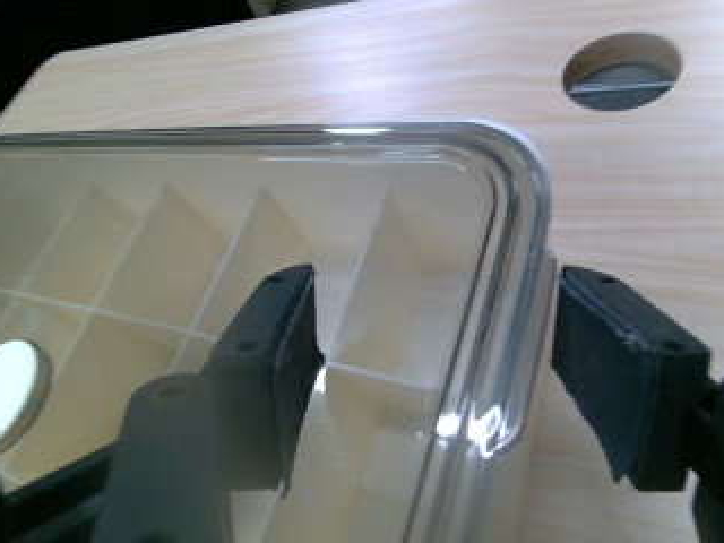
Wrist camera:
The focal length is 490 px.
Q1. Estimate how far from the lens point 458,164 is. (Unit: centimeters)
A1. About 10.7 centimeters.

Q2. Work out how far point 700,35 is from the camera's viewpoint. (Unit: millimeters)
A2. I'd say 204 millimeters.

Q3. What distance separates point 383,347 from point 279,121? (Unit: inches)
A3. Just about 7.2 inches.

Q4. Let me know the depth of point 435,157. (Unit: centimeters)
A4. 11.4 centimeters or so.

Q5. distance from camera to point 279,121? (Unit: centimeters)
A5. Point 279,121 sits about 30.1 centimeters away.

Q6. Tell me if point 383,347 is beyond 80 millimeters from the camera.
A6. Yes.

